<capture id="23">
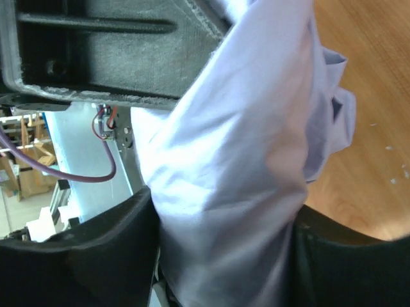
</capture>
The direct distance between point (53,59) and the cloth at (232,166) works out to 7 centimetres.
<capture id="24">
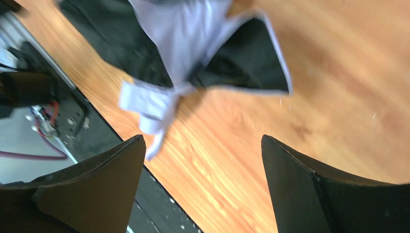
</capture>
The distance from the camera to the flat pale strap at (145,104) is 26 centimetres.
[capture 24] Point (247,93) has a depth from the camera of 24 centimetres.
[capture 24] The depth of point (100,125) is 35 centimetres.
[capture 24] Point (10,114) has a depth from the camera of 32 centimetres.
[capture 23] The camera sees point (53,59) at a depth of 9 centimetres.
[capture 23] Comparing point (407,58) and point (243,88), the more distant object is point (407,58).
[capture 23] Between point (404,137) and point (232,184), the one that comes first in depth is point (232,184).
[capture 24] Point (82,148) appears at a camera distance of 38 centimetres.
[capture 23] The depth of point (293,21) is 7 centimetres.
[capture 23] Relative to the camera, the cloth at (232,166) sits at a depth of 8 centimetres.
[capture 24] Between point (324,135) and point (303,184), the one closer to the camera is point (303,184).
